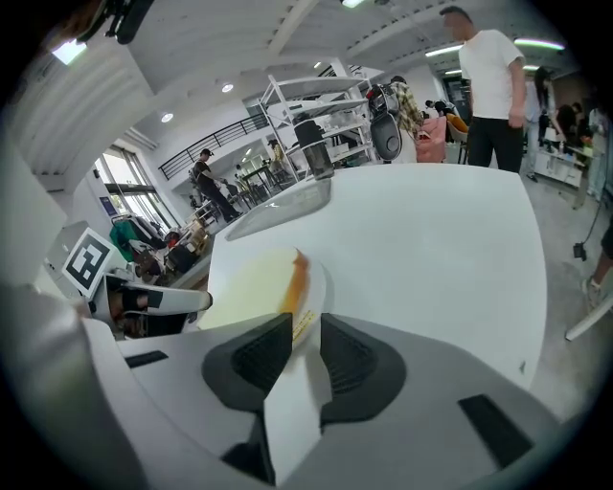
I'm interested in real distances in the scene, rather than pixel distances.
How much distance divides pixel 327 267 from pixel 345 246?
0.04 m

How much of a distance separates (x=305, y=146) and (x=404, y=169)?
1.120ft

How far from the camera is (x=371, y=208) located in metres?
0.24

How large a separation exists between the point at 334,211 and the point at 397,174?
0.688 feet

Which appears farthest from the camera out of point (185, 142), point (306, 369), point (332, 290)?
point (185, 142)

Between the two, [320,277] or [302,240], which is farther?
[302,240]

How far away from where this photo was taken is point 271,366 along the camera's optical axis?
0.08 m

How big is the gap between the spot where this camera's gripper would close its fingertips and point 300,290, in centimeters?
3.6

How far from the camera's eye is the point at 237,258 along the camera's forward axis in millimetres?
305

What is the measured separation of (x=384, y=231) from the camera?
0.18 meters

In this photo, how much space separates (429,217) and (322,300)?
0.595 ft

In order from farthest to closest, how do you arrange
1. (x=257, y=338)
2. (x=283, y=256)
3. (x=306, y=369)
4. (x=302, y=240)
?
(x=302, y=240) → (x=283, y=256) → (x=306, y=369) → (x=257, y=338)

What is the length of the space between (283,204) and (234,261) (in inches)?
10.10

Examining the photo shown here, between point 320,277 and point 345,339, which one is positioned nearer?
point 345,339

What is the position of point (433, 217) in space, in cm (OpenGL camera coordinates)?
(17.6, 3.6, -15.7)

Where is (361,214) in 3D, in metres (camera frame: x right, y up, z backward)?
(0.098, 0.049, -0.235)

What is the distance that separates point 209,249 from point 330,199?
2.70 metres

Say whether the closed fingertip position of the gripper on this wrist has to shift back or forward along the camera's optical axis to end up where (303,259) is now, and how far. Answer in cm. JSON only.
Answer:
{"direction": "forward", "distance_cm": 6.4}

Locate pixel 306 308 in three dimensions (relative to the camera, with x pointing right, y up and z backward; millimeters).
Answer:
(3, -62, -132)

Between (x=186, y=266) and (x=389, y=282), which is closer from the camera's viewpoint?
(x=389, y=282)

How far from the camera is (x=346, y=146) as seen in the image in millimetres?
2120

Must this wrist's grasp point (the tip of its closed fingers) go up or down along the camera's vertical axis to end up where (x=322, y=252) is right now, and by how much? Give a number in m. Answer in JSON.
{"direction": "up", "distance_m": 0.041}

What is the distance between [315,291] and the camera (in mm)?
146

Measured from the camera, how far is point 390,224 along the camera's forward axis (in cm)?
18.6

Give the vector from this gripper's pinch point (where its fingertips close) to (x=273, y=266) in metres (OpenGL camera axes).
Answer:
(-0.029, 0.026, -0.061)

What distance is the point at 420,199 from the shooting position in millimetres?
198

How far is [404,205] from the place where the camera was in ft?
0.67
